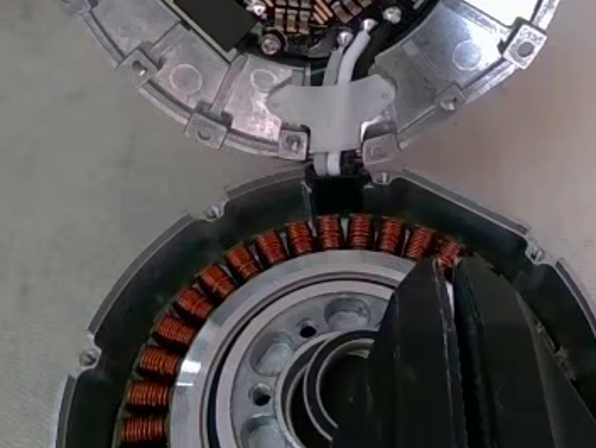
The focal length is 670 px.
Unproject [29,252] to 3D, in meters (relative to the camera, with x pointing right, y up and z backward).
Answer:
(-0.064, -0.007, -0.169)

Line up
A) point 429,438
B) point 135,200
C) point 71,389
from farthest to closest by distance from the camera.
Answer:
point 135,200, point 71,389, point 429,438

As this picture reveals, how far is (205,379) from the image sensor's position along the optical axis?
4.90 inches

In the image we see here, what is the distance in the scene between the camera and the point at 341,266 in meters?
0.13

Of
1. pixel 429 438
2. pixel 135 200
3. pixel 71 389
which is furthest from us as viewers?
pixel 135 200

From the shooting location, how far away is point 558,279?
118 millimetres

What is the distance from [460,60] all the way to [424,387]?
72 mm

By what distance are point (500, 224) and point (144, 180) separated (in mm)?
93

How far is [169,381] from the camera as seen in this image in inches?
5.09

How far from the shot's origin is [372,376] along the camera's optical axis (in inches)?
2.96

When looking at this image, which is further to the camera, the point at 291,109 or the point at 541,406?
the point at 291,109

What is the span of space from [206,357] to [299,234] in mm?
30

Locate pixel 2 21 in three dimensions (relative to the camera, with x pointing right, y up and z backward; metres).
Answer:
(-0.087, 0.061, -0.206)

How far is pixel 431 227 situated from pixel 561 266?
0.03m

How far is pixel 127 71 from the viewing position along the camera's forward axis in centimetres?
12.7

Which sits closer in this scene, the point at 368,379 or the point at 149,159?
the point at 368,379

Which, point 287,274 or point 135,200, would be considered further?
point 135,200

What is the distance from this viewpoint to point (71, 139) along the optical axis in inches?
7.22

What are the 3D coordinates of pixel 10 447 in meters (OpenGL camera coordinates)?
(-0.058, -0.045, -0.147)

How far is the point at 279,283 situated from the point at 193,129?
1.35 inches

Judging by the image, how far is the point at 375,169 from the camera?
0.14 m

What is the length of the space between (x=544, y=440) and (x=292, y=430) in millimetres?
61

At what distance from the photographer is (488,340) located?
0.07m
